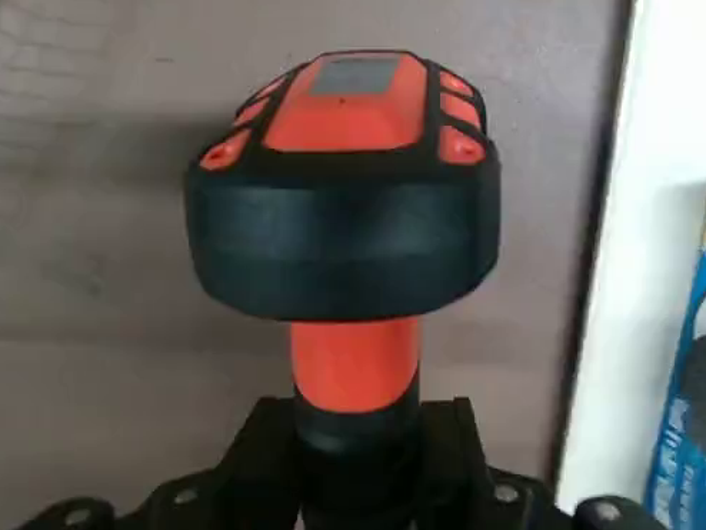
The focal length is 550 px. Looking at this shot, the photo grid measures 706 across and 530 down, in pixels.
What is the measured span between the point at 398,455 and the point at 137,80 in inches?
8.11

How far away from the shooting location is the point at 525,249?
0.801 feet

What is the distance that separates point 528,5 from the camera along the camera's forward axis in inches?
8.56

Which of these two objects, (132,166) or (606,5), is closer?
(606,5)

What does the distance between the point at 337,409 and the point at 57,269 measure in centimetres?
21.8

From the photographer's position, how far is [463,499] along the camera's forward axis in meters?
0.107

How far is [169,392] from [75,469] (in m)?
0.073

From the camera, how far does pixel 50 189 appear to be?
266 millimetres

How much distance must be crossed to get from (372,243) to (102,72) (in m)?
0.217

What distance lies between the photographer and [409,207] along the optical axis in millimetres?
81

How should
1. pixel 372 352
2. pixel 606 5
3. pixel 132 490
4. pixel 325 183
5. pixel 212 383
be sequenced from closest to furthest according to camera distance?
pixel 325 183, pixel 372 352, pixel 606 5, pixel 212 383, pixel 132 490

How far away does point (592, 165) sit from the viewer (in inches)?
9.09

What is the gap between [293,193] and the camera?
0.081m

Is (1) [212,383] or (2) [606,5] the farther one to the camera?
(1) [212,383]

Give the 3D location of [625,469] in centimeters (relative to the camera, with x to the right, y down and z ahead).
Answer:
(13.6, 10.2, 26.6)

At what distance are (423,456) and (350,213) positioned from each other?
6.3 cm

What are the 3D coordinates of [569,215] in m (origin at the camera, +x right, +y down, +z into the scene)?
(0.096, -0.022, 0.238)

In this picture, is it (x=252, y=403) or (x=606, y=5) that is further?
(x=252, y=403)

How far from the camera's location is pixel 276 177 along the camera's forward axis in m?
0.082

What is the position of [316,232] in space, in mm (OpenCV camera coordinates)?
(-5, -5, 82)

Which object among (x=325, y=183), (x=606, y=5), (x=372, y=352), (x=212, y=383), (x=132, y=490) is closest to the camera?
(x=325, y=183)

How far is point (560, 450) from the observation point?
0.268m

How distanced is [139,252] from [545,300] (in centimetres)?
19.1
